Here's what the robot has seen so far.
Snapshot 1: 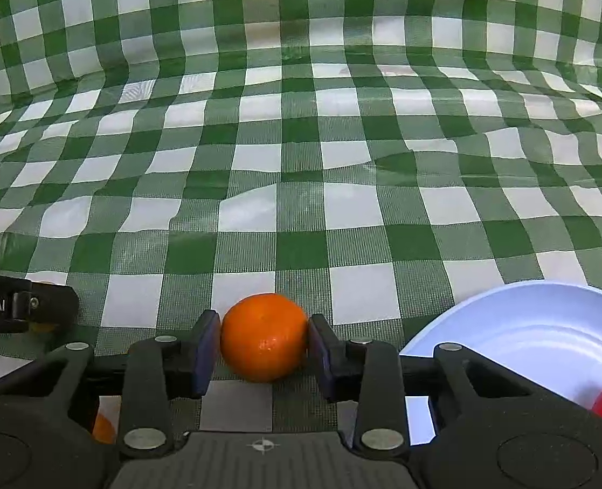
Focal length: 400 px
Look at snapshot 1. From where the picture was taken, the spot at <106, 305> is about eight inches away.
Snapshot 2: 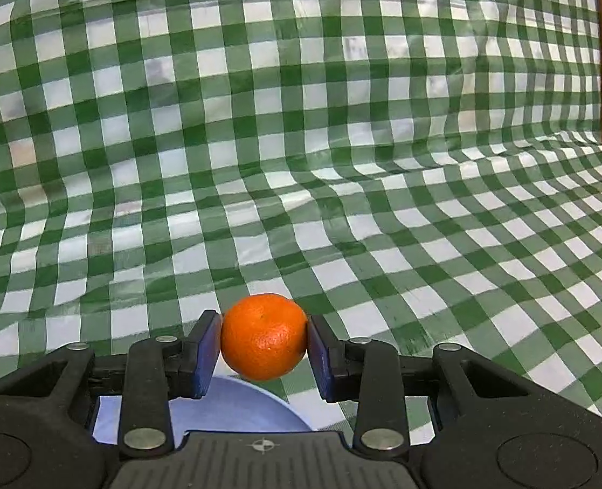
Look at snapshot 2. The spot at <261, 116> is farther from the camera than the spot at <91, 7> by five inches.
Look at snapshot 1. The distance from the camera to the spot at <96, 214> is nine inches.
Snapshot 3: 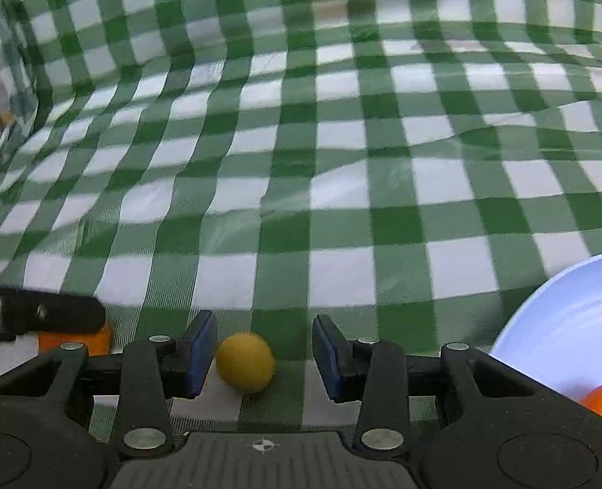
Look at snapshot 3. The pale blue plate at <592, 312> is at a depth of six inches.
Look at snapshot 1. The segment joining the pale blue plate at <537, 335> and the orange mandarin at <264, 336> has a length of five inches.
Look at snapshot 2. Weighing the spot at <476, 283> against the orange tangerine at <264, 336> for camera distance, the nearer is the orange tangerine at <264, 336>.
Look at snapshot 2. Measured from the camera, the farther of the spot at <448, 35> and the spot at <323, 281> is the spot at <448, 35>.
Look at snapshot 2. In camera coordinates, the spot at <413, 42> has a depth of nineteen inches.
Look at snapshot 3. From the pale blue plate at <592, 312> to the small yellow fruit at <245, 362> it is six inches.
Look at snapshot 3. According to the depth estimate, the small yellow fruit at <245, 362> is six inches from the camera.
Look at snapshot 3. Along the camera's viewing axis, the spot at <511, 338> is five inches out.
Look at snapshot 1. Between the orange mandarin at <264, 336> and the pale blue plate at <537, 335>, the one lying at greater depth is the pale blue plate.
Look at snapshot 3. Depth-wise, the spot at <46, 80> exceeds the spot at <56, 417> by twelve inches.
